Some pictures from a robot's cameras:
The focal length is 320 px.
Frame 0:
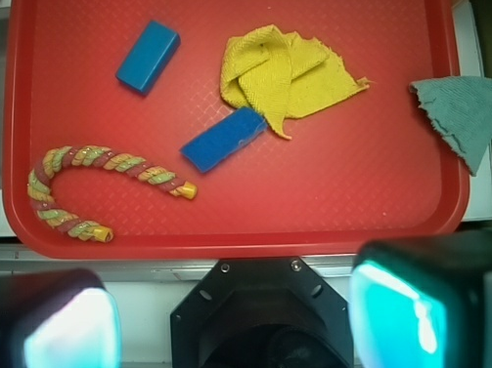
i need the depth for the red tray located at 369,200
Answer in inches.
The depth is 11.4 inches.

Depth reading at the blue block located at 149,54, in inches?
Roughly 10.7 inches.

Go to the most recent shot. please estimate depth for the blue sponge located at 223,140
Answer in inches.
It's roughly 10.5 inches from the lens.

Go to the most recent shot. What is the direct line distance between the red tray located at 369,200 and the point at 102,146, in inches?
approx 9.5 inches

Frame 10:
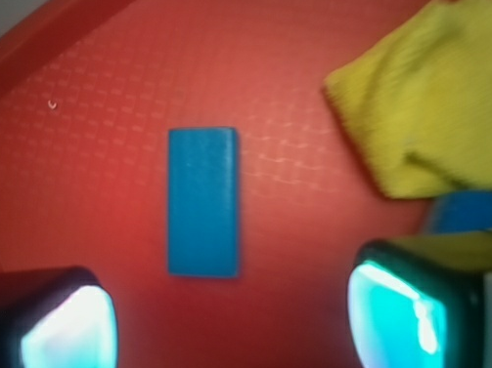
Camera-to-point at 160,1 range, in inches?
Close to 6.2 inches.

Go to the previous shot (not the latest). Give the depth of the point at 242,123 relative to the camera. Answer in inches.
I'd estimate 10.6 inches.

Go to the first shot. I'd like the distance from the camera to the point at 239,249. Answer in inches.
Depth: 10.6 inches.

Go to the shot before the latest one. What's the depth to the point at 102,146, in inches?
Close to 10.9 inches.

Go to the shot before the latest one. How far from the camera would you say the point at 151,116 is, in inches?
Roughly 11.1 inches.

